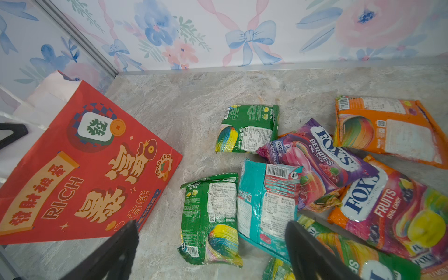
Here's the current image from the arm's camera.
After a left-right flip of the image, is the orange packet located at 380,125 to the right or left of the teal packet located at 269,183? Left
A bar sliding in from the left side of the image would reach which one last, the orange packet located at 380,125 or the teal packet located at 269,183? The orange packet
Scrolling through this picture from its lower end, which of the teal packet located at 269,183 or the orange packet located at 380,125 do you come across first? The teal packet
